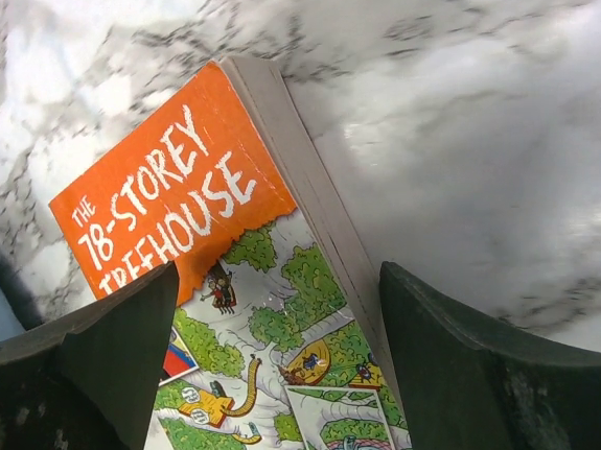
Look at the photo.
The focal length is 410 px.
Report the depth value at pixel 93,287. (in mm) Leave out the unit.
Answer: 192
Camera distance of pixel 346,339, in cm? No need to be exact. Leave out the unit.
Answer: 14
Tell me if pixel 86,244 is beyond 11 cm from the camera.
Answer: yes
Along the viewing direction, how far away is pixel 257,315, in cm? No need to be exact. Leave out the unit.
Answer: 15
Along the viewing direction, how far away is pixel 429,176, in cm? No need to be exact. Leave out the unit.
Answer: 14
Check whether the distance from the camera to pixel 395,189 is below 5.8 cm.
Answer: no
